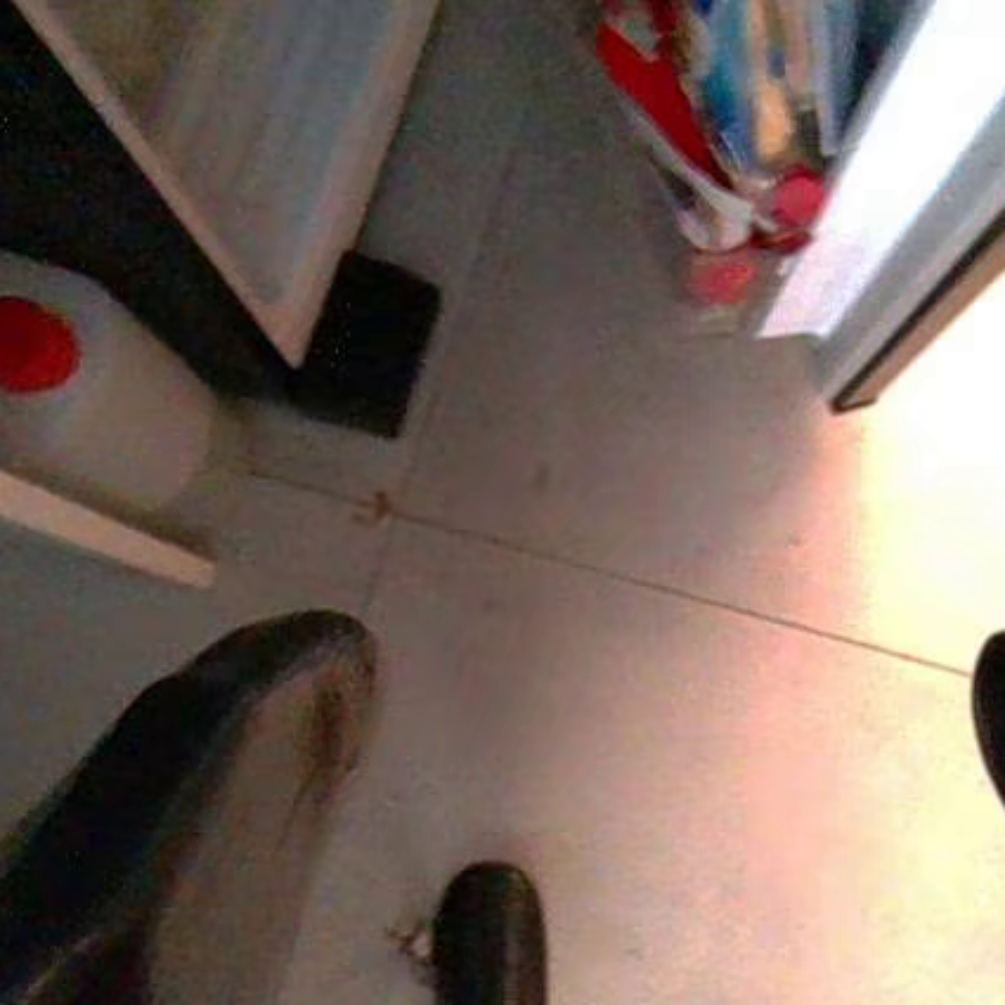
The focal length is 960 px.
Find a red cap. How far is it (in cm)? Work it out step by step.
Pixel: (20, 344)
Edges: (2, 385), (42, 305)
Apparent size = √((42 − 2)² + (385 − 305)²) = 89 px
Physical size ≈ 4.1 cm
Depth = focal length × physical size / apparent size = 960 × 4.1 / 89 = 44.2 cm
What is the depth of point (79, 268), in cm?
46.6
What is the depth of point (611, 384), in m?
0.662
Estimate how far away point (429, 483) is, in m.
0.650
